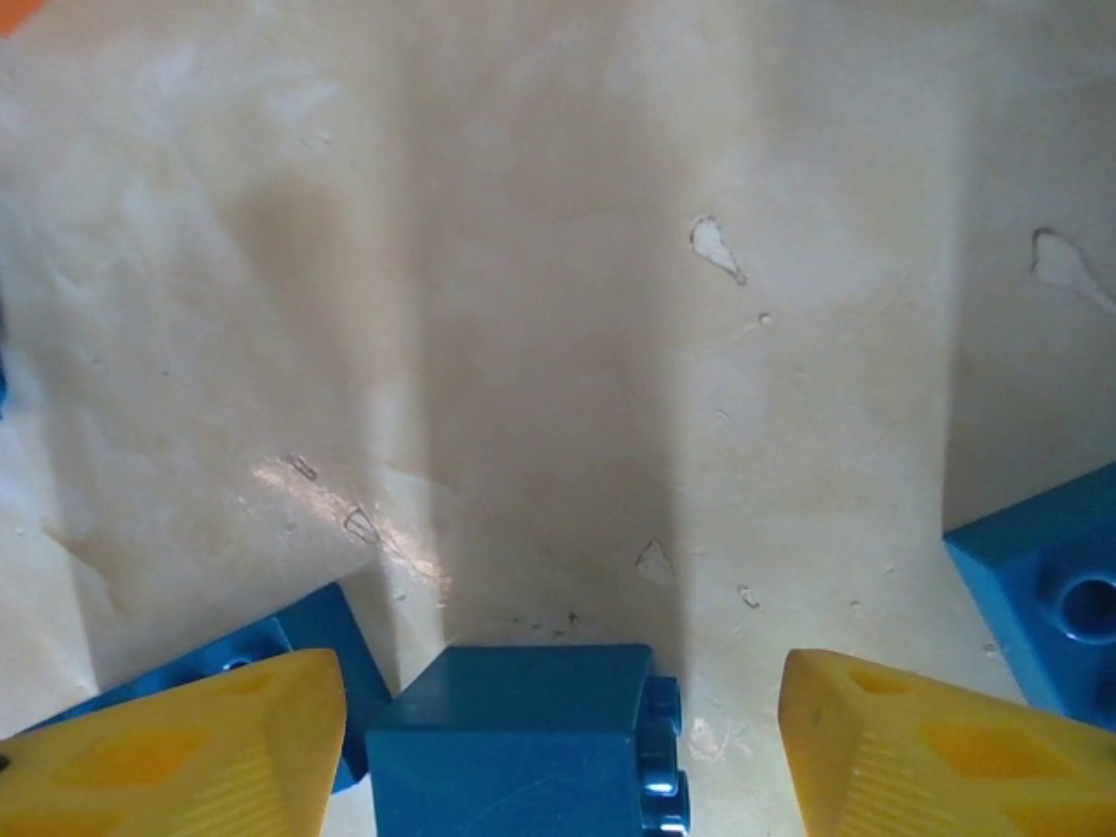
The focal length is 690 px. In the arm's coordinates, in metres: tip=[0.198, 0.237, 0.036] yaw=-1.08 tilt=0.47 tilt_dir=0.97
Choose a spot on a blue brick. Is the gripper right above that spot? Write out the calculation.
Blue brick: at (523, 741)
Spot straight below the gripper: (598, 620)
Gap right in the image ≈ -0.005 m
Gap up in the image ≈ -0.007 m
Image right, in the arm's axes = (cos(yaw), sin(yaw)) = (cos(-1.08), sin(-1.08)) = (0.471, -0.882)
Image up, in the arm's axes = (-sin(yaw), cos(yaw)) = (0.882, 0.471)
Move = gap right · image right + gap up · image up = -0.005 · (0.471, -0.882) + (-0.007) · (0.882, 0.471) = (-0.009, 0.001) m
New position = tip + move = (0.198, 0.237) + (-0.009, 0.001) = (0.189, 0.238) m
Distance to move = √((-0.009)² + 0.001²) = 0.009 m
Lined up (within 0.02 m)? 0.009 < 0.02, so yes
